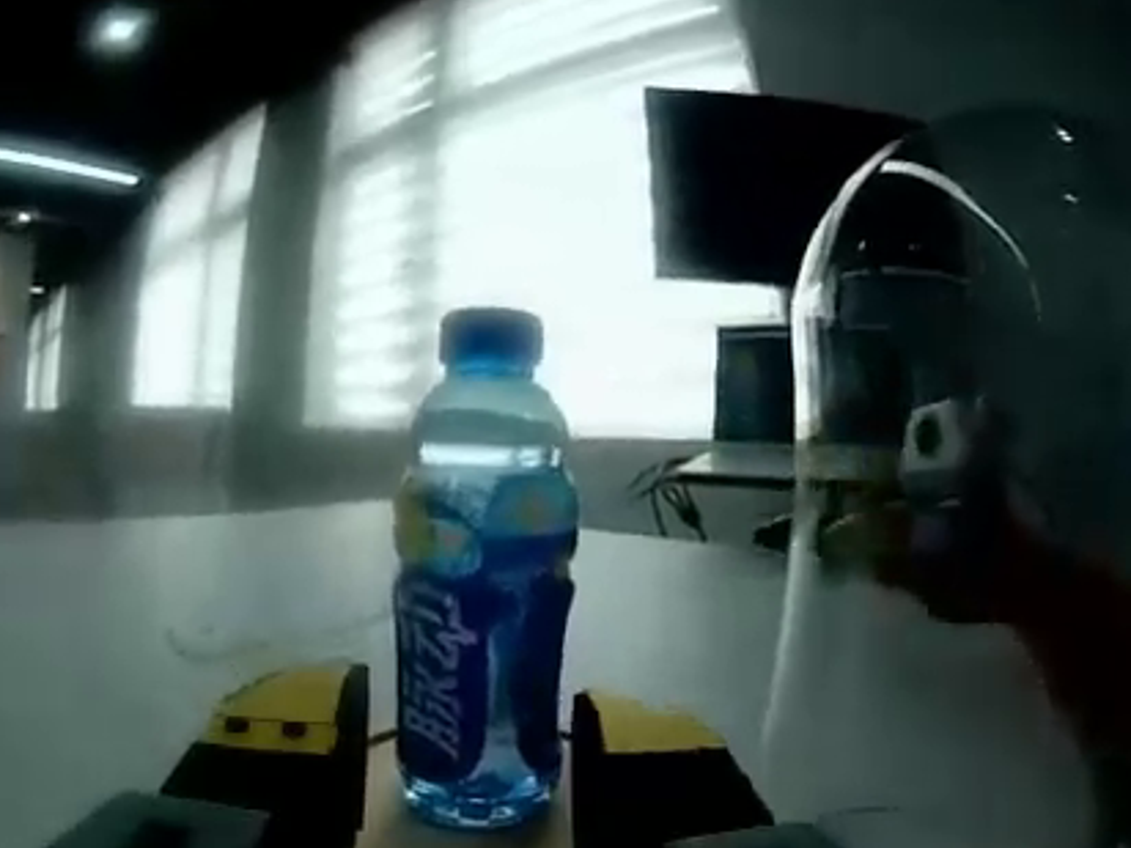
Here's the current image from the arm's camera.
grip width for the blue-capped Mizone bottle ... 0.061 m
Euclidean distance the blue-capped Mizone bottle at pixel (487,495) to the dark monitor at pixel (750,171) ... 0.958 m
